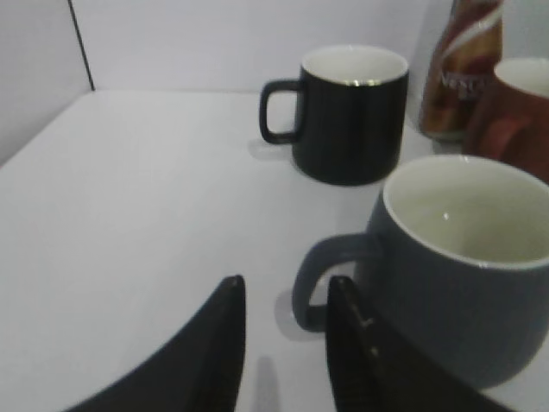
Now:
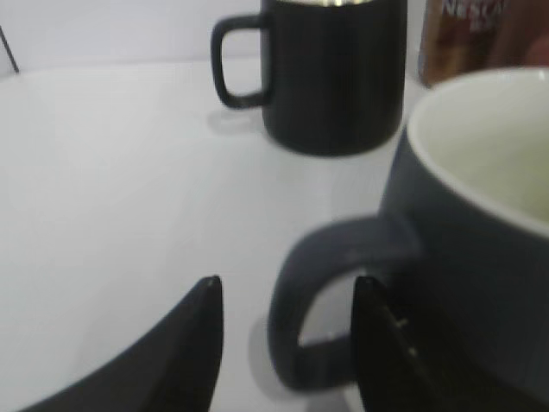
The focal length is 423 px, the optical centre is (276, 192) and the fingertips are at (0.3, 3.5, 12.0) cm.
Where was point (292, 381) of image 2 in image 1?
[305, 327]
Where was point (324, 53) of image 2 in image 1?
[343, 114]
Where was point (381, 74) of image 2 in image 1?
[383, 131]
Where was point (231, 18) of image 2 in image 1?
[277, 81]
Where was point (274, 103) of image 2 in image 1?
[302, 142]
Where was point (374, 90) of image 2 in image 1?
[377, 142]
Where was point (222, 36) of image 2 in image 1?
[269, 93]
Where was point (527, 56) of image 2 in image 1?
[488, 131]
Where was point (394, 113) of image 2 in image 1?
[392, 159]
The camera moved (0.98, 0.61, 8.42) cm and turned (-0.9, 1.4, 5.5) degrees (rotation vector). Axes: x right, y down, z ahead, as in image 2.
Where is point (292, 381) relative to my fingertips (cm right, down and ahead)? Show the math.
In image 1: (305, 327)
Lens distortion: small
With the camera's turn undone = (305, 327) rotated by (0.9, -1.4, -5.5) degrees = (307, 317)
Shift in y = 317 − 381 = -64 px
Pixels from centre = 317 − 192 = 125 px
Depth = (focal length × move down − pixels from centre × move ahead) ÷ shift = (423 × 0.61 − 125 × 8.42) ÷ (-64) = (258.03 − 1052.5) ÷ (-64) = -794.47 ÷ (-64) = 12.4 cm
Right of the camera = (x − centre x) × depth ÷ focal length = (292 − 276) × 12.4 ÷ 423 = 0.5 cm
Down from the camera = (y − centre y) × depth ÷ focal length = (381 − 192) × 12.4 ÷ 423 = 5.5 cm
Offset = (right, down, depth) − fingertips = (0.5, 5.5, 12.4) − (0.3, 3.5, 12.0) = (0.2, 2.0, 0.4) cm
Would closing now pinch that exact spot? no
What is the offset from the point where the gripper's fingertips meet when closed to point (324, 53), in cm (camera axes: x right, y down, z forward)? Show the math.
In image 1: (343, 114)
Lens distortion: small
With the camera's turn undone = (343, 114) rotated by (0.9, -1.4, -5.5) degrees = (325, 102)
Shift in y = 102 − 53 = 49 px
Pixels from centre = 102 − 192 = -90 px
Depth = (focal length × move down − pixels from centre × move ahead) ÷ shift = (423 × 0.61 − (-90) × 8.42) ÷ 49 = (258.03 − (-757.8)) ÷ 49 = 1015.83 ÷ 49 = 20.7 cm
Right of the camera = (x − centre x) × depth ÷ focal length = (324 − 276) × 20.7 ÷ 423 = 2.3 cm
Down from the camera = (y − centre y) × depth ÷ focal length = (53 − 192) × 20.7 ÷ 423 = -6.8 cm
Offset = (right, down, depth) − fingertips = (2.3, -6.8, 20.7) − (0.3, 3.5, 12.0) = (2.0, -10.3, 8.7) cm
Would closing now pinch that exact spot? no
